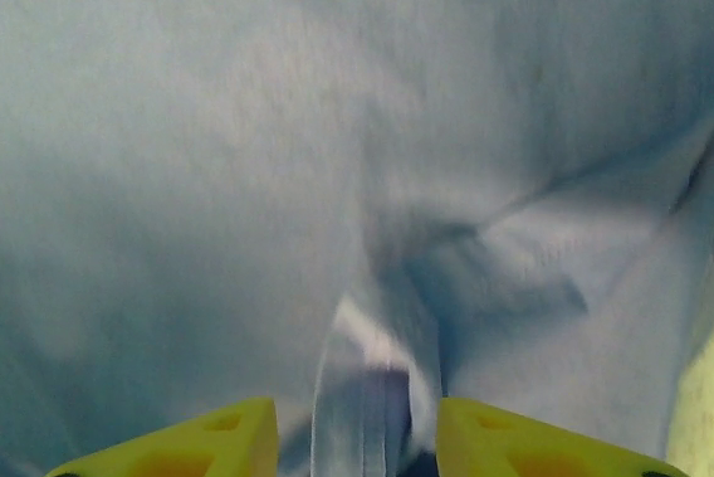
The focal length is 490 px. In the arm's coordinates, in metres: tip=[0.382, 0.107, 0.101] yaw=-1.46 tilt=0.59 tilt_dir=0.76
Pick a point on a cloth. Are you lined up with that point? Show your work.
Cloth: at (353, 178)
Spot straight below the gripper: (449, 335)
Gap right in the image: about -0.036 m
Gap up in the image: about 0.057 m
Image right, in the arm's axes = (cos(yaw), sin(yaw)) = (cos(-1.46), sin(-1.46)) = (0.111, -0.994)
Image up, in the arm's axes = (-sin(yaw), cos(yaw)) = (0.994, 0.111)
Move = gap right * image right + gap up * image up = -0.036 * (0.111, -0.994) + 0.057 * (0.994, 0.111) = (0.053, 0.042) m
New position = tip + move = (0.382, 0.107) + (0.053, 0.042) = (0.435, 0.149) m
Distance to move = sqrt(0.053^2 + 0.042^2) = 0.068 m
Lined up (within 0.02 m)? 0.068 >= 0.02, so no
